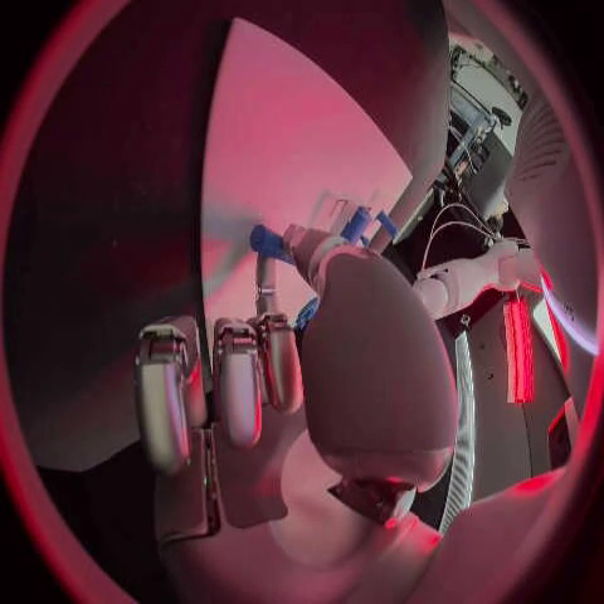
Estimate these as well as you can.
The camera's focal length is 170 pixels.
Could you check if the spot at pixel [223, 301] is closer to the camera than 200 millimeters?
yes
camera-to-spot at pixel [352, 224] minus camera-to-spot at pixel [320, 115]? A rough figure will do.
91 millimeters
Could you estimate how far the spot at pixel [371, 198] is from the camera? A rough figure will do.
213 millimeters
